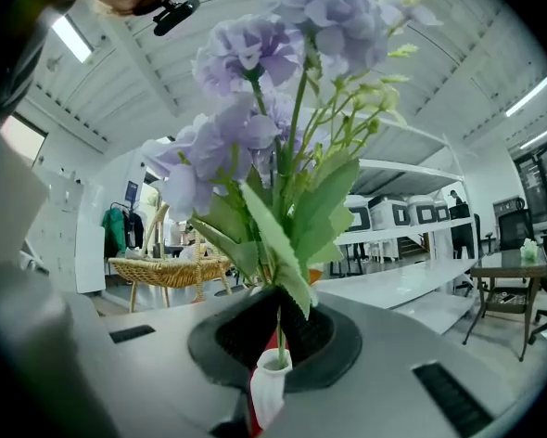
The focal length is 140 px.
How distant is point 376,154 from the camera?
1.209m

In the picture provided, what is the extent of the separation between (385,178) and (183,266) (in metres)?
1.270

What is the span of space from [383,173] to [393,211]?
282mm

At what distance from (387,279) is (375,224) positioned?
526 millimetres

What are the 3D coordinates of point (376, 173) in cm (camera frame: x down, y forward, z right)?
(-31.9, 80.1, 71.0)

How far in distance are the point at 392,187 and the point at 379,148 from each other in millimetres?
436

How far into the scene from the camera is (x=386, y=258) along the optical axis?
2901mm

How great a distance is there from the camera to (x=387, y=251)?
9.354ft

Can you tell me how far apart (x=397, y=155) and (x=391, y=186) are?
558 mm

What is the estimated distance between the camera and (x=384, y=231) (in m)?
0.639

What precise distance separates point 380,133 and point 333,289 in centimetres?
132.4

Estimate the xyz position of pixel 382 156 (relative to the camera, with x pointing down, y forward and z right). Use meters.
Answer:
(-0.700, 1.226, 1.202)

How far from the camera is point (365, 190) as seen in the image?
1.169m

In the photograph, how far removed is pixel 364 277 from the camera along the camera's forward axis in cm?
100.9

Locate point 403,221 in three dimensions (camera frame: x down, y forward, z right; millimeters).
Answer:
(18, 744, 894)

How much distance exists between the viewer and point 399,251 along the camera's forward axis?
2.661 metres

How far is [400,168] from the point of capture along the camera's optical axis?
0.691m

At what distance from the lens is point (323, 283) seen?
100.4 cm
